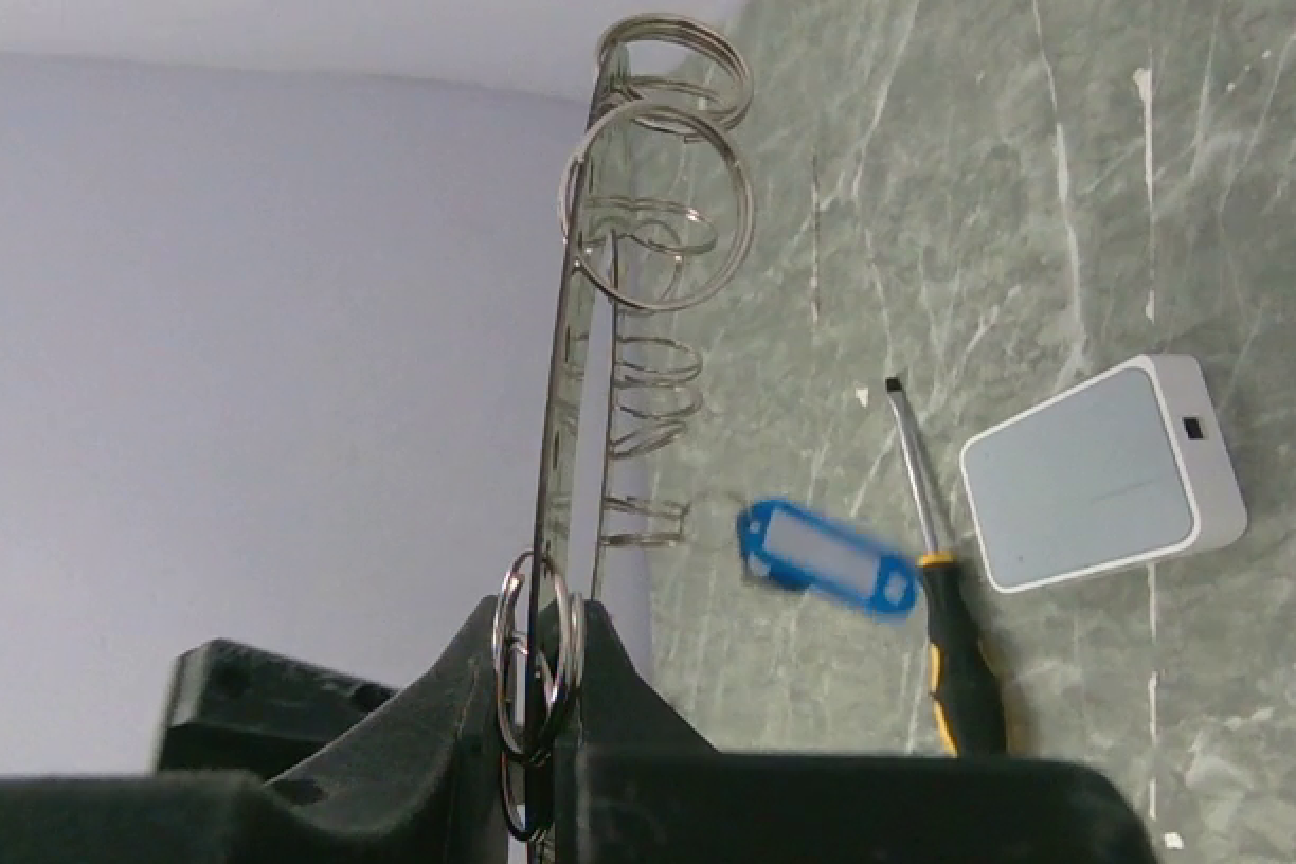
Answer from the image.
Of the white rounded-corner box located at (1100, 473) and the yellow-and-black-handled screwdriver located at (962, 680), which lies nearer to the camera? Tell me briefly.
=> The white rounded-corner box, I think.
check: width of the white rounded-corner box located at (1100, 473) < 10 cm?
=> Yes.
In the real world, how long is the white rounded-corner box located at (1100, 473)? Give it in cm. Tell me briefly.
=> Somewhere around 10.3 cm.
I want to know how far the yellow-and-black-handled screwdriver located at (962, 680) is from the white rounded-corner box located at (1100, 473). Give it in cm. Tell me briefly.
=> Roughly 12.1 cm.
